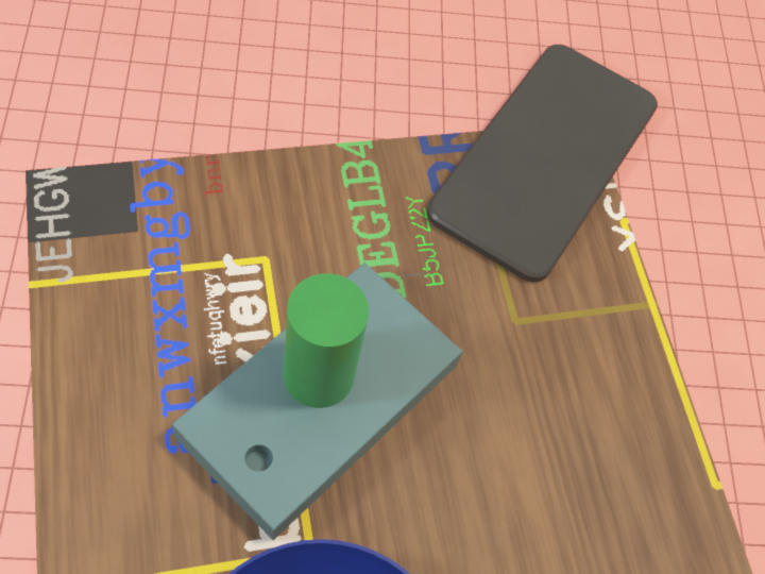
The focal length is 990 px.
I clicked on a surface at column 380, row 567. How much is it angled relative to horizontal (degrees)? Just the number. 68
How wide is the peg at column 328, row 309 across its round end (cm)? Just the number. 3.2
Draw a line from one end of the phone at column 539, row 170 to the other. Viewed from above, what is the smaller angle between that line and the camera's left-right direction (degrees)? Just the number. 57
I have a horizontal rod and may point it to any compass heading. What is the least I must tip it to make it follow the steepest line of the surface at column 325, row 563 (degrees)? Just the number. 62
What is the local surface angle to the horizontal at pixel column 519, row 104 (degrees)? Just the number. 0
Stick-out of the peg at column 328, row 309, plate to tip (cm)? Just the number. 6.5
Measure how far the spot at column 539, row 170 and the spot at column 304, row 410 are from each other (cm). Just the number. 18.8
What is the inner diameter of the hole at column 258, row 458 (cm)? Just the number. 1.2
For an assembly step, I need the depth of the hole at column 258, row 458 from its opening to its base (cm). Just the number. 0.9
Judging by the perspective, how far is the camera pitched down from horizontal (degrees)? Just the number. 61
